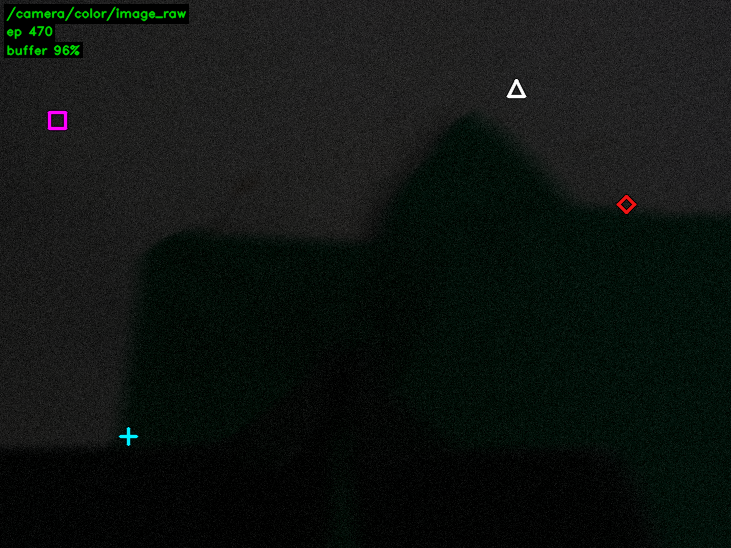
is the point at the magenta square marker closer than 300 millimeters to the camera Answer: Yes
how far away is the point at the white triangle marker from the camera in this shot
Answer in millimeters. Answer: Approx. 206 millimeters
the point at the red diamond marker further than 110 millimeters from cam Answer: Yes
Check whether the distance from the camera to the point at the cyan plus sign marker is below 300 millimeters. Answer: Yes
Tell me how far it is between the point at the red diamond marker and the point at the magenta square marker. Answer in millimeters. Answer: Approx. 257 millimeters
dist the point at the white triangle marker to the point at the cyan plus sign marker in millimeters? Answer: Approx. 229 millimeters
